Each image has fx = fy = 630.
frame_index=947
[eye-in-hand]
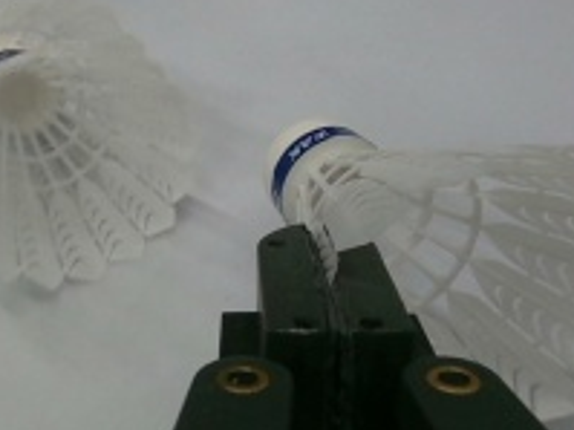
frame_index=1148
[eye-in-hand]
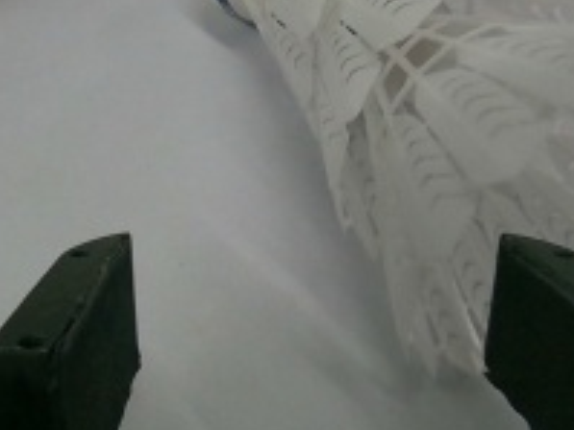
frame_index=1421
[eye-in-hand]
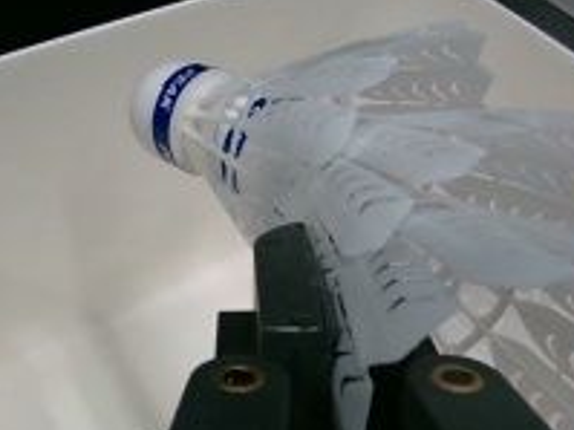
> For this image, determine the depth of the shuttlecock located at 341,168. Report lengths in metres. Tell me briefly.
0.121 metres.
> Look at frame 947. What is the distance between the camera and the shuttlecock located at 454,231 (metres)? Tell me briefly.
0.128 metres, roughly.
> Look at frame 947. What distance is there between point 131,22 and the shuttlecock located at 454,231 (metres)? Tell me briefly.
~0.170 metres
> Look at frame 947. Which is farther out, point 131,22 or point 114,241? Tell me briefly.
Farther: point 131,22
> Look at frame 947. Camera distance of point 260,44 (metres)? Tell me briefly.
It's roughly 0.225 metres from the lens.
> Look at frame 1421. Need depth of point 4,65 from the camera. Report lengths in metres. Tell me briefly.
It's roughly 0.198 metres from the lens.
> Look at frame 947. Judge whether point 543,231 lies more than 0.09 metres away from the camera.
Yes
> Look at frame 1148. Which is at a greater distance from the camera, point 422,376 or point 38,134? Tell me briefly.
Point 38,134 is farther.
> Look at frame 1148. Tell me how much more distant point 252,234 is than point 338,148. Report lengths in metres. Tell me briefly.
Looks like 0.043 metres.
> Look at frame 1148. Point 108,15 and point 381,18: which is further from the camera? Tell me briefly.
Point 108,15 is further.
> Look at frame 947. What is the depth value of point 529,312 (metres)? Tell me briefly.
It's about 0.118 metres away.
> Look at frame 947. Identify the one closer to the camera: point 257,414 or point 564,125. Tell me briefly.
Looks like point 257,414.
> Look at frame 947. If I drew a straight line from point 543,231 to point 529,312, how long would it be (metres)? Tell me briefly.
Roughly 0.015 metres in a straight line.
